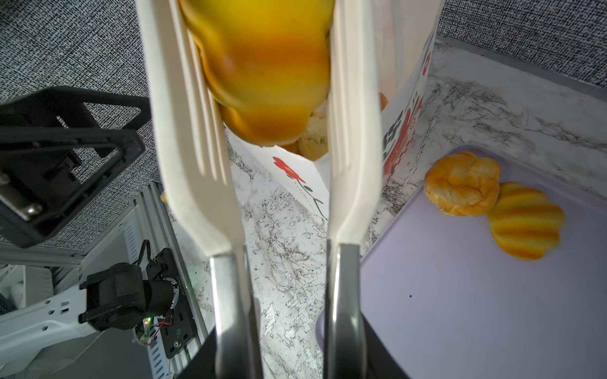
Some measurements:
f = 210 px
| the lilac tray located at [469, 312] height off gripper centerline, wrist view | 0.174 m down |
| fingertips → the bread located at [462, 178] | 0.303 m |
| jaw tips to the lilac tray located at [469, 312] forward along the tool axis | 0.116 m |
